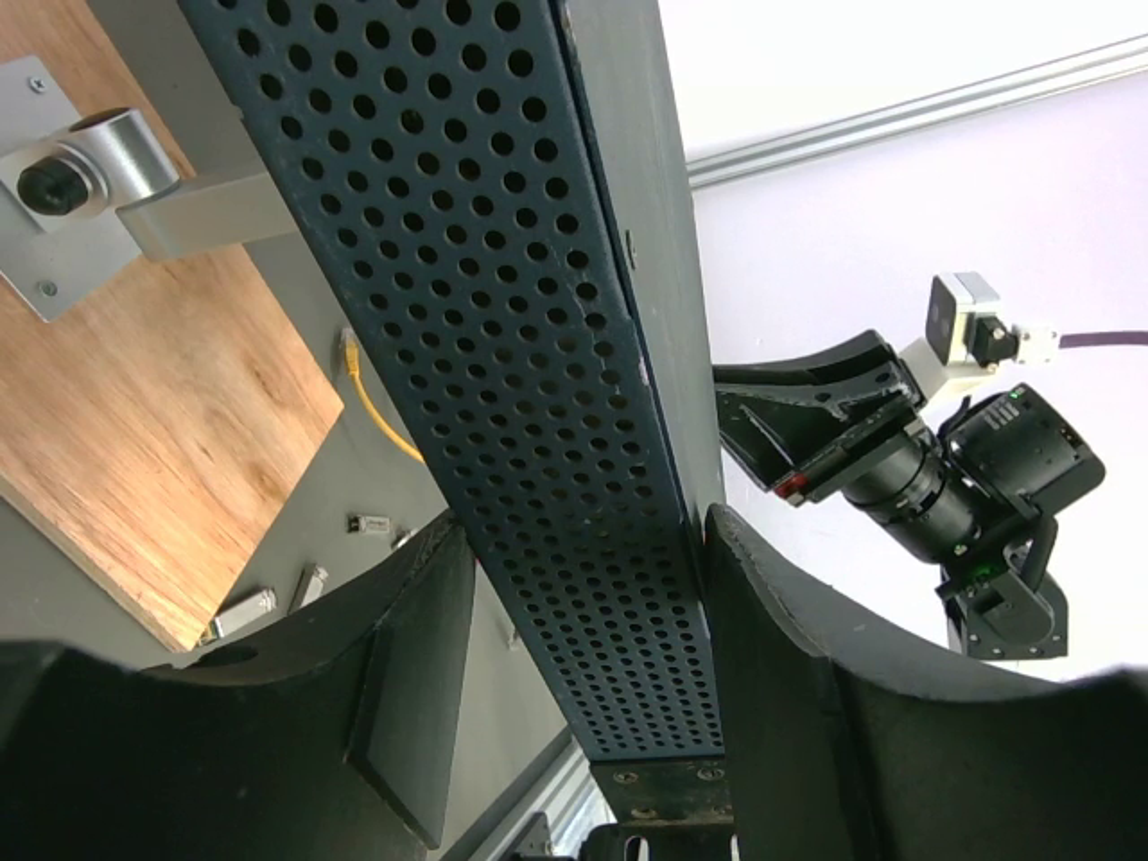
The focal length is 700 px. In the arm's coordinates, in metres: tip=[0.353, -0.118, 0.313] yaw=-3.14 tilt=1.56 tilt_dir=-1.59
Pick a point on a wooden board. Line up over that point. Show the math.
Wooden board: at (169, 411)
Where the gripper would land: left of the image
Error right in the image ~ 0.068 m
Error up in the image ~ 0.173 m
Image right, in the arm's axes = (cos(yaw), sin(yaw)) = (cos(-3.14), sin(-3.14)) = (-1.000, -0.002)
Image up, in the arm's axes = (-sin(yaw), cos(yaw)) = (0.002, -1.000)
Move = error right * image right + error up * image up = 0.068 * (-1.000, -0.002) + 0.173 * (0.002, -1.000) = (-0.068, -0.173) m
Goal = tip + move = (0.353, -0.118) + (-0.068, -0.173) = (0.285, -0.291) m
Length of the move = sqrt((-0.068)**2 + (-0.173)**2) = 0.186 m
Lined up to begin with (within 0.02 m)? 0.186 >= 0.02, so no
